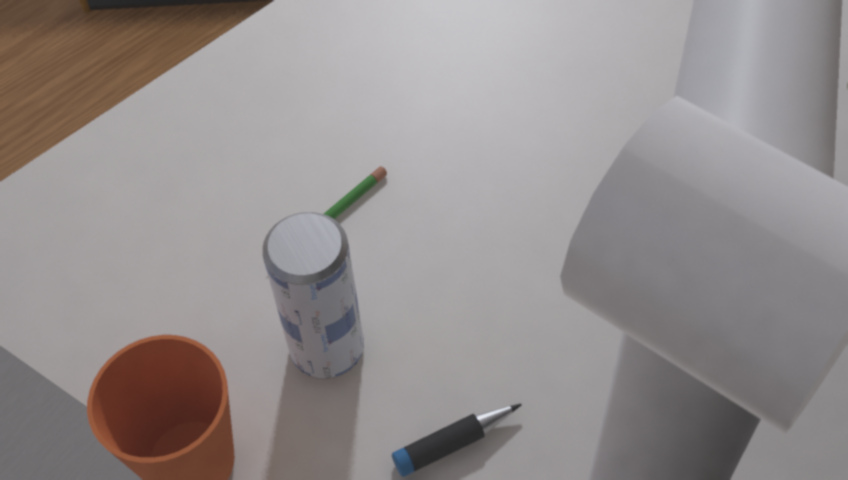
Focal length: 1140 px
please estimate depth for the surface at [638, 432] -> Roughly 37.0 centimeters.
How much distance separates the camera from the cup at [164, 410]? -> 75.5 centimeters, roughly.
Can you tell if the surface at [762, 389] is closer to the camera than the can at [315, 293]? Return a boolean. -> True
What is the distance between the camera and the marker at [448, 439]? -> It's roughly 74.8 centimeters from the lens.
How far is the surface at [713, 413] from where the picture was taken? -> I'd estimate 33.8 centimeters.
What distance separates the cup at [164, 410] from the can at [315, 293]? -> 14.5 centimeters
